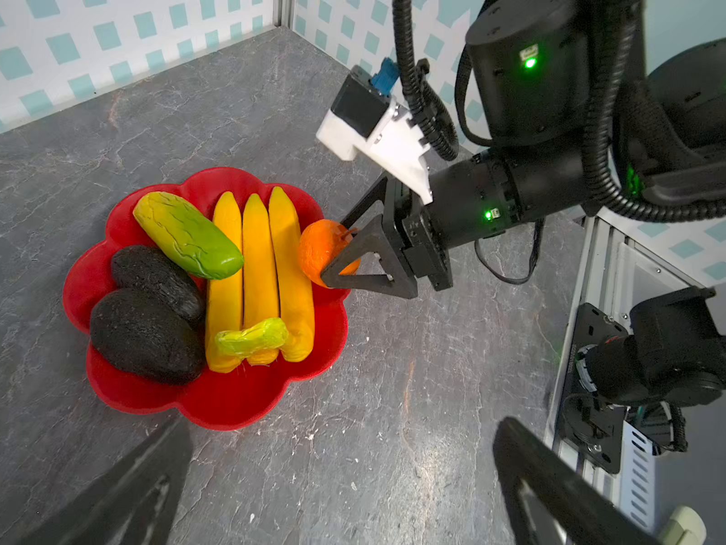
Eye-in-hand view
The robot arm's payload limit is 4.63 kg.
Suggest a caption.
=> Robot gripper at work over a fruit bowl
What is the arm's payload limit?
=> The arm's payload limit is 4.63 kg.
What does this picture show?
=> A black robot arm grips an orange fruit at the edge of a red scalloped bowl holding yellow, green and dark fruit-like items on a grey marbled surface.
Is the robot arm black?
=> Yes, the robot arm is mostly black.
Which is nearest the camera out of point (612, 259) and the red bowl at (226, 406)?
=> the red bowl at (226, 406)
